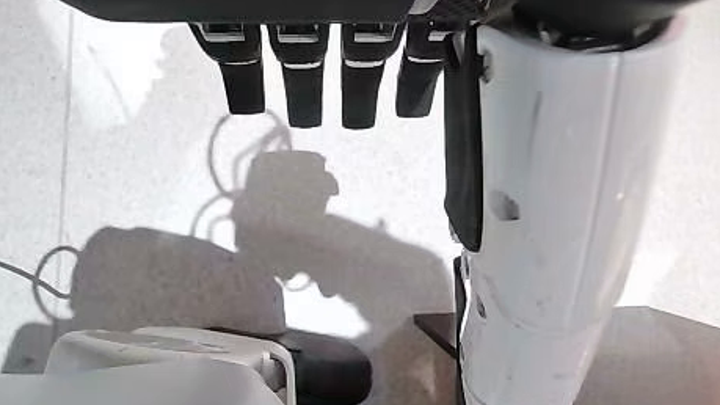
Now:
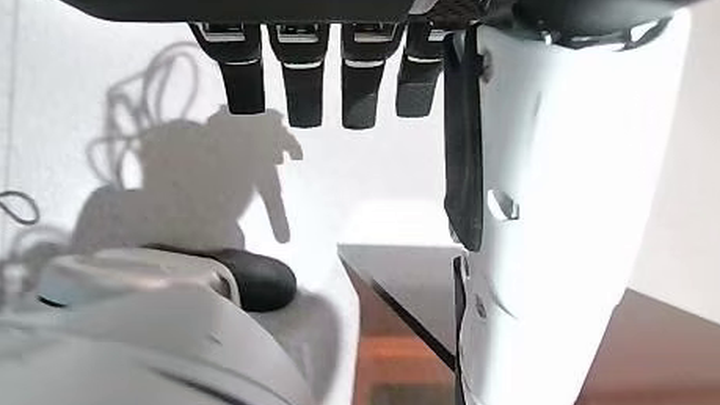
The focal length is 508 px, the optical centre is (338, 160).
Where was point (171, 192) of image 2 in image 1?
[228, 268]
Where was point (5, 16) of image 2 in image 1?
[57, 101]
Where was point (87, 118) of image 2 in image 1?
[139, 197]
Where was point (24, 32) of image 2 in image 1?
[75, 115]
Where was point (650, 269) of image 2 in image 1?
out of view
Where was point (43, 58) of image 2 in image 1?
[93, 139]
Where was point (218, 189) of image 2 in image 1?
[278, 261]
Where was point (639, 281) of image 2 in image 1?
out of view
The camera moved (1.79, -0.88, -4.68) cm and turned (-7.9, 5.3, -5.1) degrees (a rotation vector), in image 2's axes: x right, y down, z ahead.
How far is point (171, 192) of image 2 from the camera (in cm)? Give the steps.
Same point in image 1: (228, 268)
Lens distortion: small
Without the rotation = (228, 268) rotated by (7.9, -5.3, 5.1) degrees = (174, 186)
Parallax in y = 186 - 192 = -6 px, too small to triangulate
Depth by eye ~ 56.2 cm
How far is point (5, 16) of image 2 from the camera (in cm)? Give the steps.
Same point in image 1: (57, 101)
Lens distortion: small
Without the rotation = (57, 101) rotated by (7.9, -5.3, 5.1) degrees = (-8, -7)
Parallax in y = -7 - 16 = -23 px
Pixels from centre = -7 - 160 = -167 px
Depth = (focal length * move down - pixels from centre * move ahead) / parallax = (508 * (-0.88) - (-167) * (-4.68)) / (-23) = (-447.04 - 781.56) / (-23) = -1228.6 / (-23) = 53.4 cm
